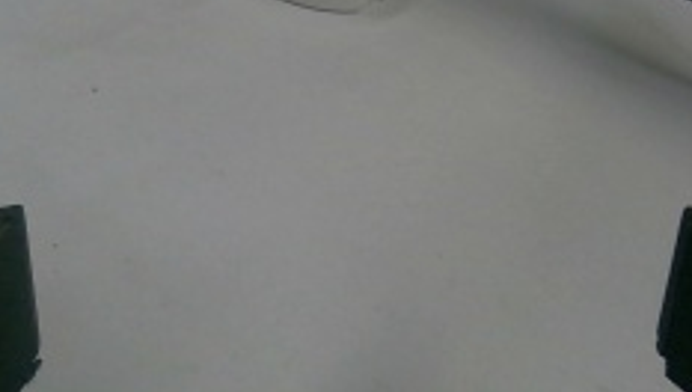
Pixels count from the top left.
Roughly how far is the surface at (669, 236) from the surface at (426, 161) in the actual scene?
Answer:
10.7 centimeters
In three-dimensional space, how far apart are the surface at (648, 138) and the surface at (7, 99)?
Answer:
29.7 centimeters
I want to know how far the surface at (7, 99) is from the camera.
Answer:
21.0 centimeters
What's the range from the camera to the surface at (648, 138)?
Answer:
33.8 centimeters
Is the surface at (536, 155) nearer the camera than the surface at (10, 108), or is it the reverse?
Answer:
the surface at (10, 108)
Check whether the surface at (426, 161) lies at a greater depth than the surface at (574, 149). Write 1 for yes and 0 for no.
Answer:
0
Please tell me the depth of the surface at (669, 236) as seen from the camera.
Answer:
27.9 centimeters
